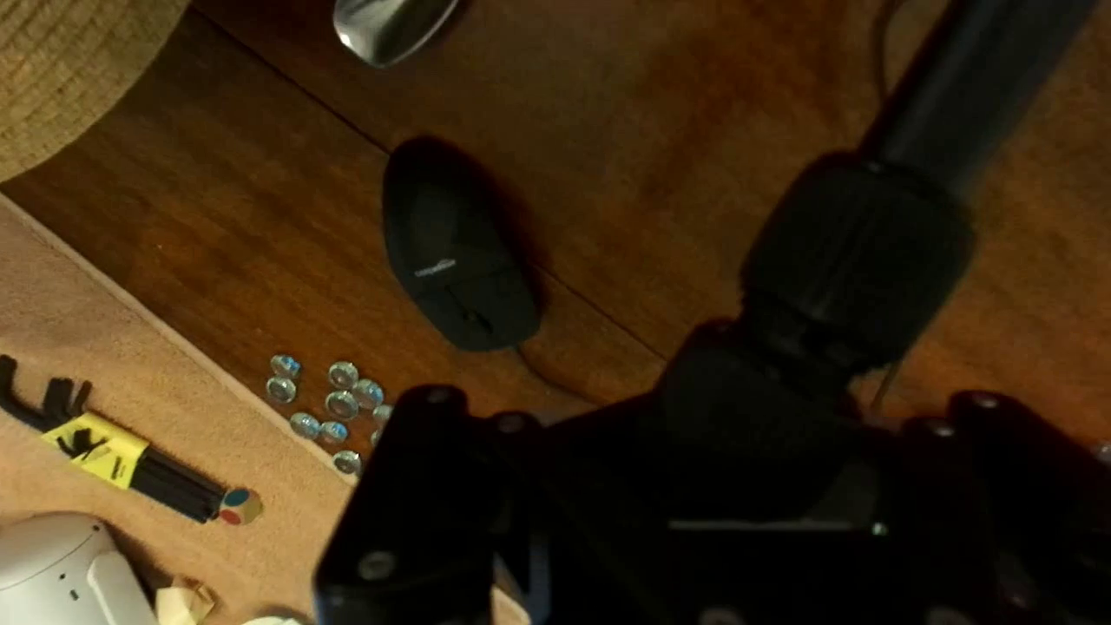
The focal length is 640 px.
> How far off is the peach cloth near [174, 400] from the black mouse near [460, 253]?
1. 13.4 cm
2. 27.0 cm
2
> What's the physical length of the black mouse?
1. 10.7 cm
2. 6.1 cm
1
